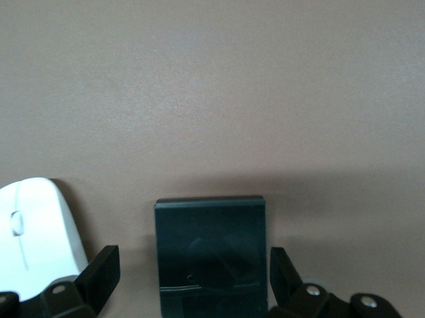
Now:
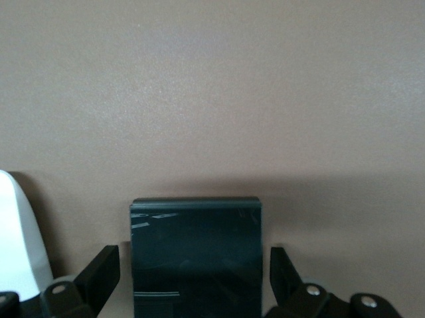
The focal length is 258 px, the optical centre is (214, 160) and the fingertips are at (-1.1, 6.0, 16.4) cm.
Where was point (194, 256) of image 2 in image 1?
[208, 250]
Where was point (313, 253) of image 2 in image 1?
[313, 244]
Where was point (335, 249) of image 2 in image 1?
[333, 240]
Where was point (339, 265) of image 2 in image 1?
[337, 255]
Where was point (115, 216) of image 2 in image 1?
[140, 215]
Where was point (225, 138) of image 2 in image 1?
[232, 138]
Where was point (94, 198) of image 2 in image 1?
[121, 199]
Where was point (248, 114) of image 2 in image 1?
[251, 115]
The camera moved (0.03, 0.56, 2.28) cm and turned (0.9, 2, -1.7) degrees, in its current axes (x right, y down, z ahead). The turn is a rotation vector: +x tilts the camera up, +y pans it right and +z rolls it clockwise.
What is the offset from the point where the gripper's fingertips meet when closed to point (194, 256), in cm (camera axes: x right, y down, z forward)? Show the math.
In image 1: (208, 250)
Lens distortion: small
Corrected for the turn = (208, 250) rotated by (-0.9, -2, 1.7) degrees = (196, 254)
Shift in x = 196 − 194 = 2 px, too small to triangulate
Depth by eye ≈ 13.9 cm
Right of the camera = (x − centre x) × depth / focal length = (194 − 214) × 13.9 / 258 = -1.1 cm
Down from the camera = (y − centre y) × depth / focal length = (256 − 160) × 13.9 / 258 = 5.2 cm
From the fingertips = (right, down, depth) − fingertips = (-1.1, 5.2, 13.9) − (-1.1, 6.0, 16.4) = (0.0, -0.8, -2.5) cm
If I closed now, would that point be between the fingertips? maybe
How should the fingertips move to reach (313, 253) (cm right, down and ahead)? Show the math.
In image 1: (313, 244)
Lens distortion: small
Corrected for the turn = (313, 244) rotated by (-0.9, -2, 1.7) degrees = (301, 250)
Shift in x = 301 − 313 = -12 px
Pixels from centre = 301 − 214 = 87 px
Depth = (focal length × move right − pixels from centre × move ahead) / shift = (258 × 0.03 − 87 × 2.28) / (-12) = (7.74 − 198.36) / (-12) = -190.62 / (-12) = 15.9 cm
Right of the camera ≈ 6.2 cm
Down from the camera ≈ 5.8 cm
From the fingertips = (right, down, depth) − fingertips = (6.2, 5.8, 15.9) − (-1.1, 6.0, 16.4) = (7.3, -0.2, -0.5) cm
If I closed now, would that point be between the fingertips? no
